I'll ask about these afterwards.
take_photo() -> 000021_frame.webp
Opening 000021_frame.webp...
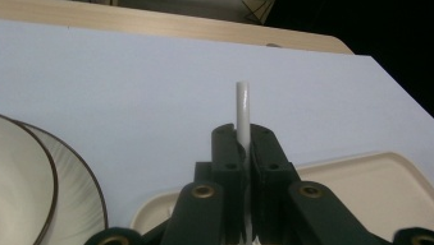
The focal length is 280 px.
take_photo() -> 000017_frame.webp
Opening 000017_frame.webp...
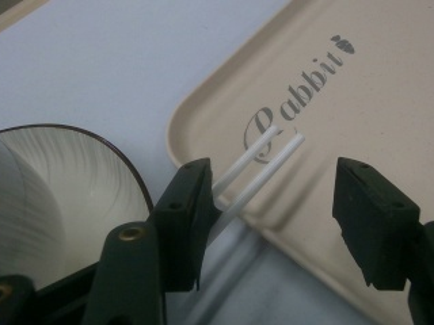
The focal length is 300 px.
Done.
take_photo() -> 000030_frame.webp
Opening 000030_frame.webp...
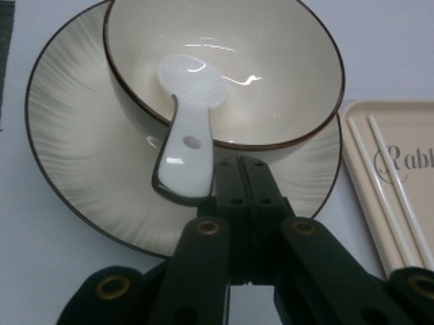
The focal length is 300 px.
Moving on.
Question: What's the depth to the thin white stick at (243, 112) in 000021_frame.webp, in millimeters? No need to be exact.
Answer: 103 millimeters

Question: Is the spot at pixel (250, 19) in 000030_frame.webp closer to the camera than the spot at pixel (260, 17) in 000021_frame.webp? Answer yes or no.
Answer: Yes

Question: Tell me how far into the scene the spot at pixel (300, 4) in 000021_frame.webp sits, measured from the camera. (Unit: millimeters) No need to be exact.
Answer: 1430 millimeters

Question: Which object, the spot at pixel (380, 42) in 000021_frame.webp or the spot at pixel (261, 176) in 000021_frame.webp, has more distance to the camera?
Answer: The spot at pixel (380, 42) in 000021_frame.webp

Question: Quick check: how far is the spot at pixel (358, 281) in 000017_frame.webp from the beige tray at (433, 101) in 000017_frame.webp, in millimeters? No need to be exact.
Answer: 102 millimeters

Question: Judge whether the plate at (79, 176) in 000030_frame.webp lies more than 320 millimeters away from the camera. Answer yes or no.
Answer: No

